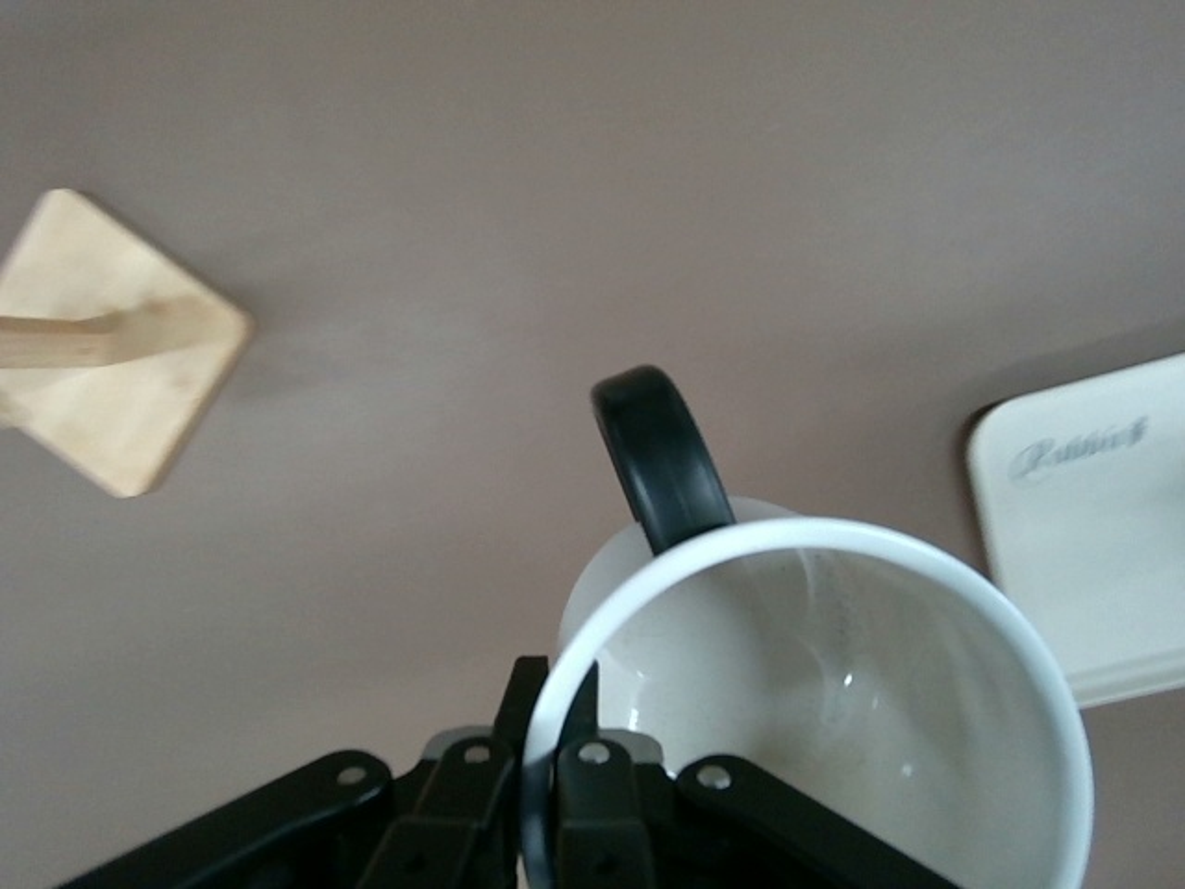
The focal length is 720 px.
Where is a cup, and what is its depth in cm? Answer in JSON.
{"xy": [834, 652], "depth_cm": 19.5}
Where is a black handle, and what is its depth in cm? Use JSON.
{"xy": [660, 454], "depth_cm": 13.1}
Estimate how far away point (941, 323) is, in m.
0.472
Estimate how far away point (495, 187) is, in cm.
47.6
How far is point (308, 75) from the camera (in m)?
0.472
